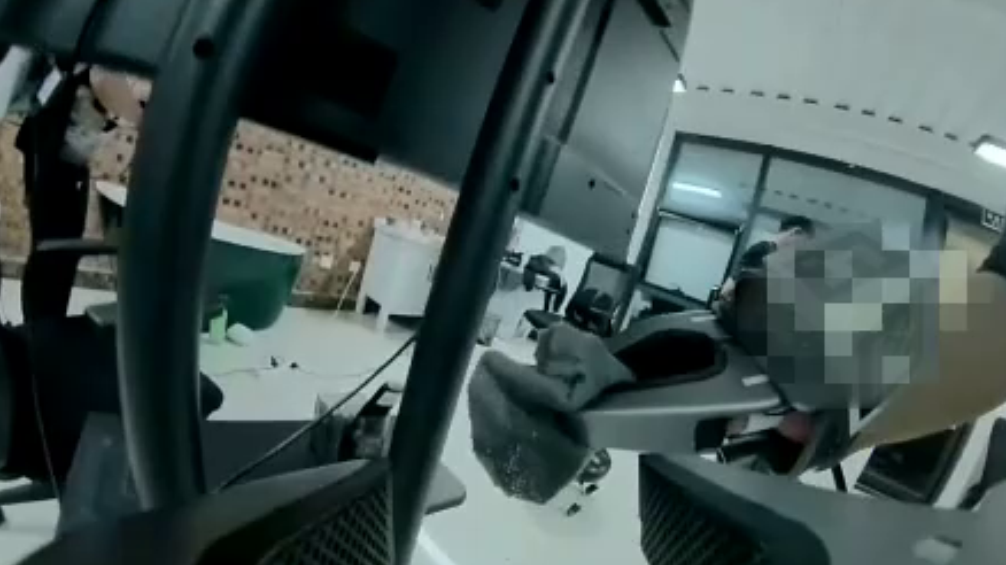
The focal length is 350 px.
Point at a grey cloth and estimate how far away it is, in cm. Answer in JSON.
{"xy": [529, 446], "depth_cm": 14.9}
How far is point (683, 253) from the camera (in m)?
3.308
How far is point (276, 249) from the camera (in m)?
1.829
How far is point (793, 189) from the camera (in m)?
2.763
